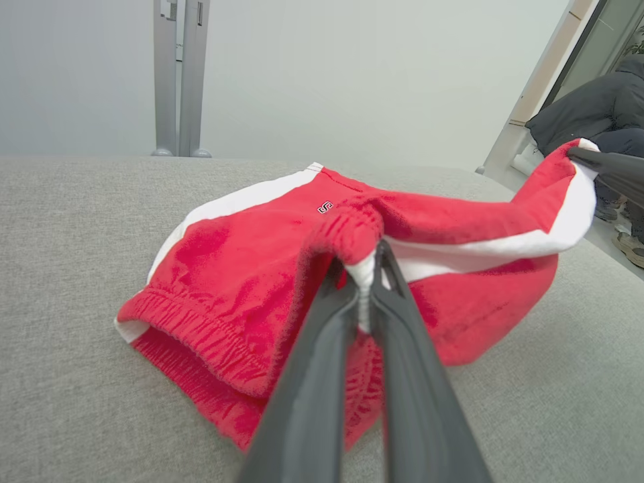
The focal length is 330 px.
What's the depth of pixel (539, 225) in this frame, in mm? Leave out the unit. Answer: 174
Please estimate how far pixel (215, 318) lies from pixel (247, 145). I need it in mm. Leave out the unit. Answer: 590
camera to pixel (333, 154) distance pls
I need it in mm. Leave out the unit. Answer: 818
Please tell me the depth of pixel (419, 80) as seen from the camera. I need it in mm. Leave out the unit. Answer: 785
Which lies at the greater depth: pixel (554, 139) or pixel (215, 318)? Answer: pixel (554, 139)
How much farther than pixel (553, 331) is pixel (247, 145) from the camera, in mm? Leave out the unit. Answer: 417
